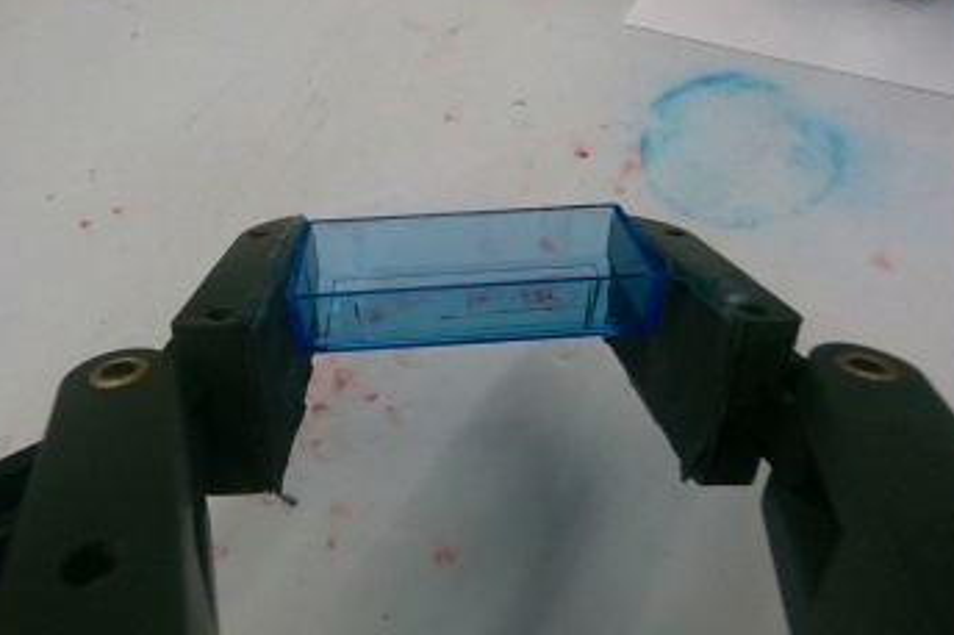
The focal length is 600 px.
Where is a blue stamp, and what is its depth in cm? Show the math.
Location: (747, 156)
Endpoints: (647, 125), (838, 182)
Size in pixels = sqrt((838 - 647)**2 + (182 - 125)**2) = 199 px
True size ~ 4.6 cm
Depth = focal length * true size / size in pixels = 600 * 4.6 / 199 = 13.9 cm
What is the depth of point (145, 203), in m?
0.191
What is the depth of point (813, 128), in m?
0.144
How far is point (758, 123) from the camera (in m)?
0.149
